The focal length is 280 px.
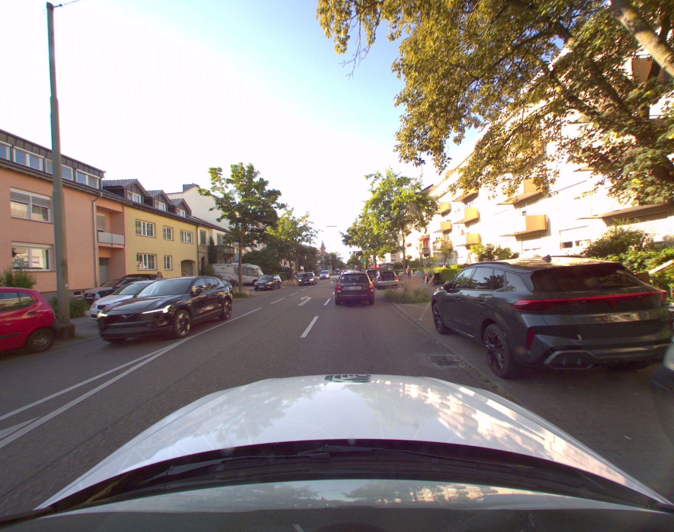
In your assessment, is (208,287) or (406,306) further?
(406,306)

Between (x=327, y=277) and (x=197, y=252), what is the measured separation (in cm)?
2542

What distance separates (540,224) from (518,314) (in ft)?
68.7

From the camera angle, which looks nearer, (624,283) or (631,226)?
(624,283)

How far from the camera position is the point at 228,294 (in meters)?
9.98

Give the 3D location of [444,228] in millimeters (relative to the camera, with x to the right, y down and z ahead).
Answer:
(14709, -5143, 38565)

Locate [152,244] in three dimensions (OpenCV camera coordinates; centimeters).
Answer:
(-1744, -206, 2732)

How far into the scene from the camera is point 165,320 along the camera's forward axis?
7.16m

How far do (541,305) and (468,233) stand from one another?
2975 centimetres

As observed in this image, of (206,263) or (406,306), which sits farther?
(206,263)

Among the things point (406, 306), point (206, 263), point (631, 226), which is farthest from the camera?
point (206, 263)

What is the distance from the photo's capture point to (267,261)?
112 feet

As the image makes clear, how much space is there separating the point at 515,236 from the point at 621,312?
2438 centimetres

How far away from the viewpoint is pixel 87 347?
6.85 m

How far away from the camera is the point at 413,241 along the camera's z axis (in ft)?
194

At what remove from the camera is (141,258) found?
26.1 m

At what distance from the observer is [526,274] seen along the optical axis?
353 cm

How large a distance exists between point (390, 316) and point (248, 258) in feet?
116

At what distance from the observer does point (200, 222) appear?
39247 millimetres

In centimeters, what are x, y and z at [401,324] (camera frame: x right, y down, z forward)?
(180, 162, 785)

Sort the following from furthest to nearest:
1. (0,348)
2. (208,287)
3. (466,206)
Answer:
1. (466,206)
2. (208,287)
3. (0,348)

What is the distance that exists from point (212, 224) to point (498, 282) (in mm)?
48467

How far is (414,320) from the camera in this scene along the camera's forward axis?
27.5 feet
